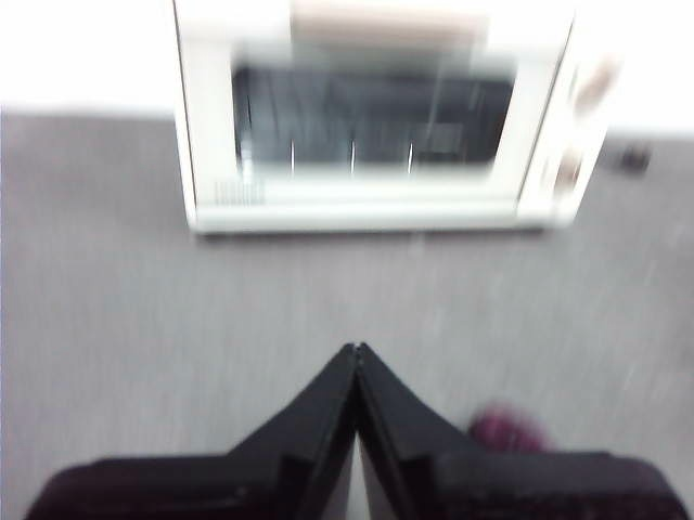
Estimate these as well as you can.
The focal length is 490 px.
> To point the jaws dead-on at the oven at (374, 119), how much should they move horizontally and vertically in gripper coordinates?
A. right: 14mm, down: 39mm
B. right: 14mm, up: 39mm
B. right: 14mm, up: 39mm
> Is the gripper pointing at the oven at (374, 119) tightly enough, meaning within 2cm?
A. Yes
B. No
B. No
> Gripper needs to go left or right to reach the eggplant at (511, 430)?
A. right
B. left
A. right
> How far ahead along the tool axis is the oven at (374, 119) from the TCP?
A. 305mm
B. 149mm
A. 305mm
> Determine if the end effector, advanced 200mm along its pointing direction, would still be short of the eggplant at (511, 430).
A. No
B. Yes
A. No
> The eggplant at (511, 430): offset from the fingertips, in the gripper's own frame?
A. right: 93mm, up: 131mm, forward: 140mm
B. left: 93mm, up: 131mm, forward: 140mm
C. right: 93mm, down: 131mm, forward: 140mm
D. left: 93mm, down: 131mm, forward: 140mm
C. right: 93mm, down: 131mm, forward: 140mm
